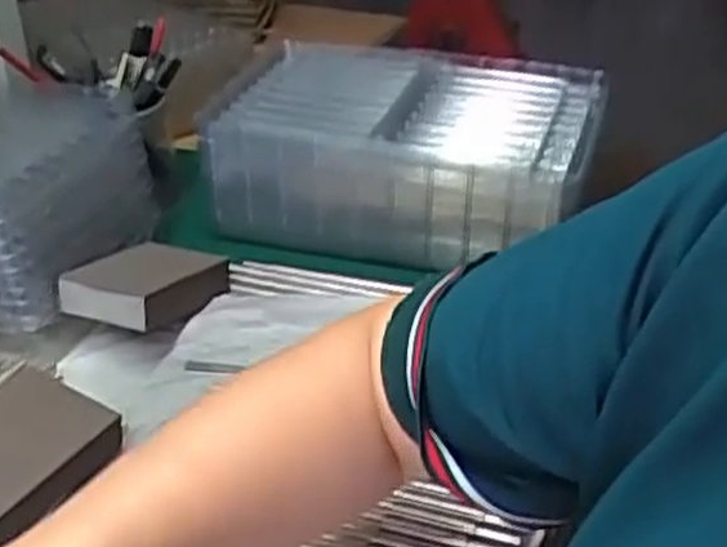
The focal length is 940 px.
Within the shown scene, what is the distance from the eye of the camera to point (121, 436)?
54.0 centimetres

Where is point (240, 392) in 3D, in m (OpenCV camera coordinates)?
(-0.049, 0.048, 0.377)

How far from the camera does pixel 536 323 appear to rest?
31.3 centimetres

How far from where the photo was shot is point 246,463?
35.6 cm

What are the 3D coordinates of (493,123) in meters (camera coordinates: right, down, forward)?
(0.095, -0.110, 0.686)

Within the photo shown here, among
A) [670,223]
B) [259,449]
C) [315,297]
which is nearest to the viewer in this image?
[670,223]

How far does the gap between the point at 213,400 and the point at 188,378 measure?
226 mm

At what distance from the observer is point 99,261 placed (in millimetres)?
624

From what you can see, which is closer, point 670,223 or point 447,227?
point 670,223

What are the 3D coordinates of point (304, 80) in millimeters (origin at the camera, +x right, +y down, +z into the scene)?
(-46, -152, 745)

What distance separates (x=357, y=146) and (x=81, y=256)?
0.672 ft

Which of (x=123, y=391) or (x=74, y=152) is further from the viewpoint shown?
(x=74, y=152)

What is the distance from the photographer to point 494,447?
0.341 meters

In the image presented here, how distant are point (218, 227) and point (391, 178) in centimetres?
15.8

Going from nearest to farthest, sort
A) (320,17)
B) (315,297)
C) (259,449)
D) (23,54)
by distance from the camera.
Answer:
(259,449)
(315,297)
(23,54)
(320,17)

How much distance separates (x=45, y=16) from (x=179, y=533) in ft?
2.432

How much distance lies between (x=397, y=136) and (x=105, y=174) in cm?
21.3

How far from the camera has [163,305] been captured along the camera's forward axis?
24.23 inches

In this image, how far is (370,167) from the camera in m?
0.670

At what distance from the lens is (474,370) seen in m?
0.329

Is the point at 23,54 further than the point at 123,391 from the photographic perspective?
Yes

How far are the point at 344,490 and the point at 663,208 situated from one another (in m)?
0.182

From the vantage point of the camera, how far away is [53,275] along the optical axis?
0.620m
